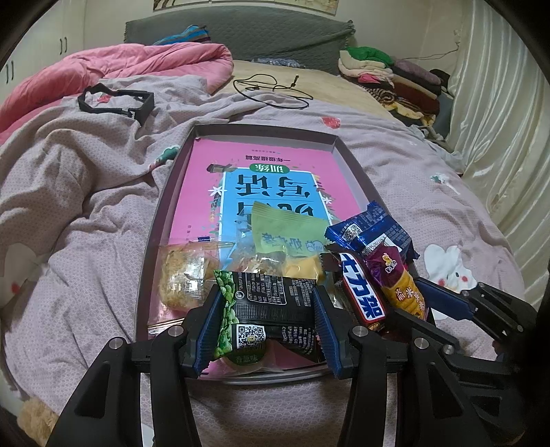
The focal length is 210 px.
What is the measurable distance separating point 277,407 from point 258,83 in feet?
2.965

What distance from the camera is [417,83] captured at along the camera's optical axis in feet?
3.583

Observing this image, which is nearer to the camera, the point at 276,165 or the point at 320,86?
the point at 276,165

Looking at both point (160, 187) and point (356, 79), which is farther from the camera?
point (356, 79)

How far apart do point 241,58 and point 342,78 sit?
0.899m

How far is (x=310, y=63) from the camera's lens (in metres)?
1.421

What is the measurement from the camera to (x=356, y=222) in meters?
0.162

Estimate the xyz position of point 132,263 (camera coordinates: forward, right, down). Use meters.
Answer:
(0.162, -0.125, 0.025)

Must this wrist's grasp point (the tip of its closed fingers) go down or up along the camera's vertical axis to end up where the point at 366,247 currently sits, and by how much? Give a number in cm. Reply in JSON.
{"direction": "up", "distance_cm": 2.6}

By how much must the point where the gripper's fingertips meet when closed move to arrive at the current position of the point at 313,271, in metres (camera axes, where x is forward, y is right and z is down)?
(0.007, 0.029, -0.011)

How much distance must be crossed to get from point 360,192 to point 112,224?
30.0 cm

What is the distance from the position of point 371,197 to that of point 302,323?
0.622 ft

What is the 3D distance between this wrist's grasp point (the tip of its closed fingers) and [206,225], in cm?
9.8

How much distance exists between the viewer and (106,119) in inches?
7.64

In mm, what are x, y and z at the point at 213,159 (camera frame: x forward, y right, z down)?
(258, -75, -99)

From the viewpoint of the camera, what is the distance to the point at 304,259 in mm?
142

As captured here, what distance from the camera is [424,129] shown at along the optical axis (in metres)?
1.168

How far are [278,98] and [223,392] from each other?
1.955 feet

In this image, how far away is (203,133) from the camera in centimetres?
27.4

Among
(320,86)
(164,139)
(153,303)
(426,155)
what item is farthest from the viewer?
(320,86)

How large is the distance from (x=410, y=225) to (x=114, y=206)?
36.9 centimetres

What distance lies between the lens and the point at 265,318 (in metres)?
0.096

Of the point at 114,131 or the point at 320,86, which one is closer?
the point at 114,131

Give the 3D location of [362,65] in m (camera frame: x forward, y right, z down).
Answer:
(1.143, 0.723, -1.330)

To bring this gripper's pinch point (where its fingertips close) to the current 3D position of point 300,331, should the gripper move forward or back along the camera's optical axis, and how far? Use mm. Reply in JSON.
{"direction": "back", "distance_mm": 29}

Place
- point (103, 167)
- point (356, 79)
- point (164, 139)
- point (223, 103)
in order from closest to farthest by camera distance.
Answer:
point (103, 167), point (164, 139), point (223, 103), point (356, 79)

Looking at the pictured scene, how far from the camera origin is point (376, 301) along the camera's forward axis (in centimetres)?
12.6
